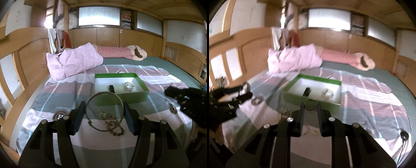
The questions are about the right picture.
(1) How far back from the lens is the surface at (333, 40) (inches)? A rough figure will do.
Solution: Estimated at 43 inches.
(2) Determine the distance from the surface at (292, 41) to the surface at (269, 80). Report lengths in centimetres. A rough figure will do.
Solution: Looks like 82 centimetres.
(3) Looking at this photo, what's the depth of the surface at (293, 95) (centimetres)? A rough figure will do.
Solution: The surface at (293, 95) sits about 35 centimetres away.
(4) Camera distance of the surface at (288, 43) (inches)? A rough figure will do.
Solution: About 38 inches.
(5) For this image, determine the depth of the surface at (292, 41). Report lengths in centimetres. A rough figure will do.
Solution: 109 centimetres, roughly.
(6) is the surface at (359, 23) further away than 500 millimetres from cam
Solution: yes
